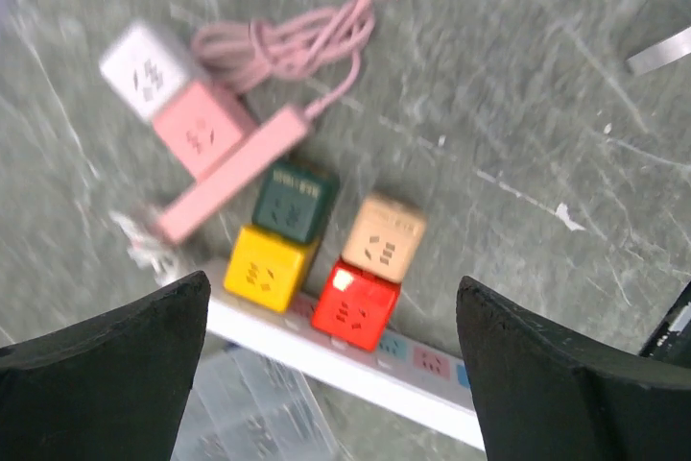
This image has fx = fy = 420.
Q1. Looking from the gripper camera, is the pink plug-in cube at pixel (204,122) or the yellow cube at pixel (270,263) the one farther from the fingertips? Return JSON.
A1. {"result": "pink plug-in cube"}

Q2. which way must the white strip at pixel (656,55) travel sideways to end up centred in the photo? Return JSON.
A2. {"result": "left"}

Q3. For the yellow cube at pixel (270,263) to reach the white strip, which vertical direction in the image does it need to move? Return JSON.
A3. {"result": "up"}

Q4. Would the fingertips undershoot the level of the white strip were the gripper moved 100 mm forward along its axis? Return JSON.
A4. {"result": true}

